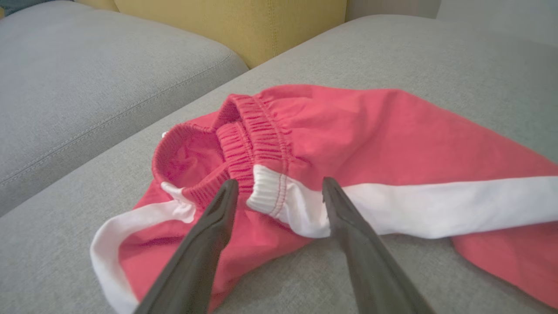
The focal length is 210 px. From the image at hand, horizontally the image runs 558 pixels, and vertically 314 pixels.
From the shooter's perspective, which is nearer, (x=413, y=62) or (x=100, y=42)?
(x=413, y=62)

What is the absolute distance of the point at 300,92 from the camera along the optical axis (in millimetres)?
155

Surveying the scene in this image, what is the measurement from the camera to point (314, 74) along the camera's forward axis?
0.932 feet

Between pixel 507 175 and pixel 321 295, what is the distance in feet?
0.424

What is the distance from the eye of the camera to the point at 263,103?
0.142 meters

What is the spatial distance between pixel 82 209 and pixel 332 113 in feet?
0.721

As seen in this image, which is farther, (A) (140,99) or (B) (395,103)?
(A) (140,99)

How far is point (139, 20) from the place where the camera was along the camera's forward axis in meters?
0.730

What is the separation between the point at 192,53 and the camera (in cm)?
47.3

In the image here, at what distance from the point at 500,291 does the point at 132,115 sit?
1.621 ft

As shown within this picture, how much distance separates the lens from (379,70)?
27.4 centimetres

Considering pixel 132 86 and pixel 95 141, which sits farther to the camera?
pixel 132 86

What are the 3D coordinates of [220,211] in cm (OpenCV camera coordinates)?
(-2.3, 1.8, 8.5)

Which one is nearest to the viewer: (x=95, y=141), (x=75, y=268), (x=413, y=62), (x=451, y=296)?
(x=451, y=296)

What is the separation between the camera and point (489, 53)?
298 mm

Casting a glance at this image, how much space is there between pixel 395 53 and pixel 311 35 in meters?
0.290

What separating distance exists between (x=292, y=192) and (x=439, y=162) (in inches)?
3.69

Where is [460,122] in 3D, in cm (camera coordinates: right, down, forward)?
(12.1, -3.0, 13.8)

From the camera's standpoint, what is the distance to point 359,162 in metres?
0.131

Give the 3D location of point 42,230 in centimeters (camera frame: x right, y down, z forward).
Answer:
(-20.1, 5.5, 17.0)

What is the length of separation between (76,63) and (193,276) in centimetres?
63.4

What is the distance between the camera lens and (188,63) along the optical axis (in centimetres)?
44.4

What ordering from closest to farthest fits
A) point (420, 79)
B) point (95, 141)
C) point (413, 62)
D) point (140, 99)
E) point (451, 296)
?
point (451, 296) < point (420, 79) < point (413, 62) < point (95, 141) < point (140, 99)
